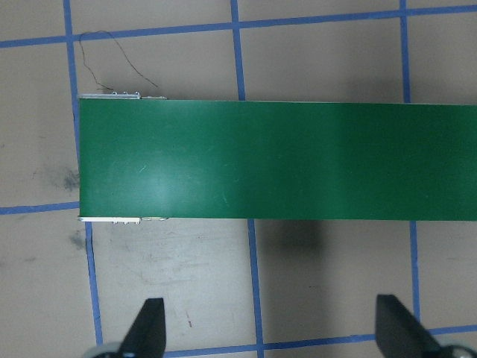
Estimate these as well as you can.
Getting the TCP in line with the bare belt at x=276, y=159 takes 33 millimeters to the right and 53 millimeters up.
